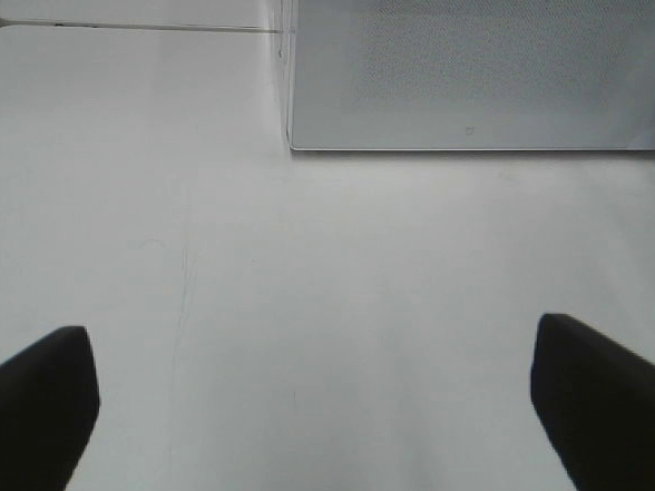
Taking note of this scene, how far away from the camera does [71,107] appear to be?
1.902 ft

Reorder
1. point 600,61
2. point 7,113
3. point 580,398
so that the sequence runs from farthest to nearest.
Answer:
point 7,113, point 600,61, point 580,398

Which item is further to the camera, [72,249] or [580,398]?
[72,249]

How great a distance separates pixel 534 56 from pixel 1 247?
0.478m

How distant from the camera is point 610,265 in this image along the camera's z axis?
48.6 centimetres

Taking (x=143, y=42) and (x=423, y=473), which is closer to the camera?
(x=423, y=473)

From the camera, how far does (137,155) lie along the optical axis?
53.7 centimetres

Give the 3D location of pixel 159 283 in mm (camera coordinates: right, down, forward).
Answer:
(-135, 30, 443)

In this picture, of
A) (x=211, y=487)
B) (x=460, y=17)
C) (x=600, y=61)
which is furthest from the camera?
(x=600, y=61)

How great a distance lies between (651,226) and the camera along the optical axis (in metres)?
0.519

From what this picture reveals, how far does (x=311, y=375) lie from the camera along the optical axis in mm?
400

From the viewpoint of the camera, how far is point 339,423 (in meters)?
0.378

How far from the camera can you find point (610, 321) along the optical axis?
0.448 metres

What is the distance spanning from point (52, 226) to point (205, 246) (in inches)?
5.23

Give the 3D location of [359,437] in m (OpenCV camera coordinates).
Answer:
(0.021, 0.128, 0.374)

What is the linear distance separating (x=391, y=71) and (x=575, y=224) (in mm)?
221

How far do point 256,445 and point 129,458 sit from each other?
0.262 ft

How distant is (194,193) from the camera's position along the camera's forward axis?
0.510 m

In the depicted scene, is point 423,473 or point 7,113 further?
point 7,113

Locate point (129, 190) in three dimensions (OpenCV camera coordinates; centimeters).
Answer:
(-18.2, -5.0, 50.6)

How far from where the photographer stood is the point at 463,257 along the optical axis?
1.575 feet

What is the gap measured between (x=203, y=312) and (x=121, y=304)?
0.207 ft

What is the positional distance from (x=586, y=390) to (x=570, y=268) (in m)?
0.410
